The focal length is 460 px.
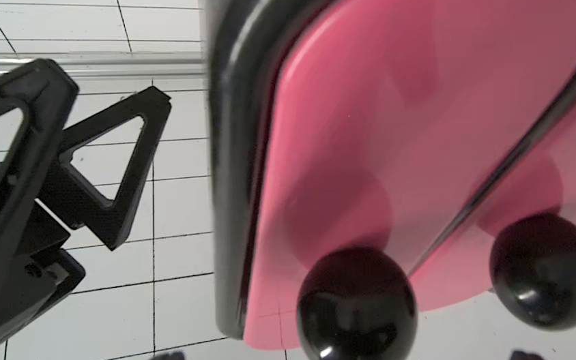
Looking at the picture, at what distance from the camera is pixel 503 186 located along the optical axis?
9.5cm

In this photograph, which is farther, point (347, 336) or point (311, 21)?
point (347, 336)

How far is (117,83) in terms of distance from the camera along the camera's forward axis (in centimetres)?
73.4

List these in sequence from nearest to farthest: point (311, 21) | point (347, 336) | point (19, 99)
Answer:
point (311, 21), point (347, 336), point (19, 99)

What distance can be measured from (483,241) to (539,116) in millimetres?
57

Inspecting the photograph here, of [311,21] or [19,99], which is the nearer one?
[311,21]

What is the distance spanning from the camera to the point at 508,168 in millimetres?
88

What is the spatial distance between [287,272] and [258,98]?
59mm

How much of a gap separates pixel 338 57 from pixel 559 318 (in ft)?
0.314

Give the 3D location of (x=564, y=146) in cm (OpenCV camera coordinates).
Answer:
(5.5, -0.6, 8.5)

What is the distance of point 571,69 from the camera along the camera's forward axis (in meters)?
0.063

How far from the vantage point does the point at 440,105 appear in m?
0.067

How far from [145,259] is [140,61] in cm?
28.2

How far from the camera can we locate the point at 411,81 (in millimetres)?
61

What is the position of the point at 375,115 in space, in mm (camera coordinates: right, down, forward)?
(13, -9, 67)

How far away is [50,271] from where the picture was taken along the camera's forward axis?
0.714ft

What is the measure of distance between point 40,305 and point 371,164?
0.597 feet

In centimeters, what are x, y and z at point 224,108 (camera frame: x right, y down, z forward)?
(-0.9, -1.0, 6.6)

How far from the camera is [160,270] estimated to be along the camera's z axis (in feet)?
2.206

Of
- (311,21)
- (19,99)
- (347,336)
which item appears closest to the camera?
(311,21)

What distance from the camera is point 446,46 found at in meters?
0.056

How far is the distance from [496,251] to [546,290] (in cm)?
1.5
